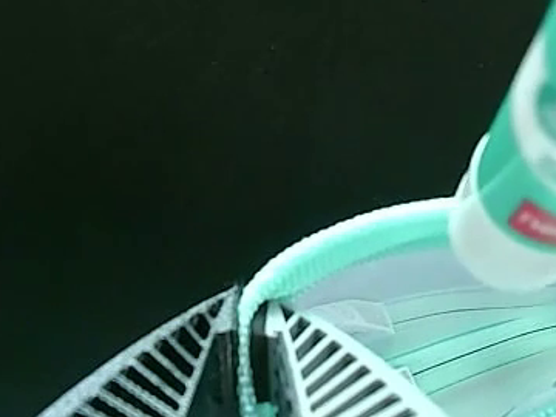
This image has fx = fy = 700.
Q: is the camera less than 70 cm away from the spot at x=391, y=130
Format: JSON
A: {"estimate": true}
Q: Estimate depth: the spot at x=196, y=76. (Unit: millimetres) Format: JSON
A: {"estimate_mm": 415}
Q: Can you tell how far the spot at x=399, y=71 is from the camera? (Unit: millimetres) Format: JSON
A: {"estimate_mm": 388}
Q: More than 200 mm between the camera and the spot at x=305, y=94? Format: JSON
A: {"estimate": true}
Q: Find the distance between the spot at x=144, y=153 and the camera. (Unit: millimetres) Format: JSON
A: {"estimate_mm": 400}
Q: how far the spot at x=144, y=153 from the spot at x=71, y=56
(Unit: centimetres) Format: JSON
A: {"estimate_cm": 9.2}
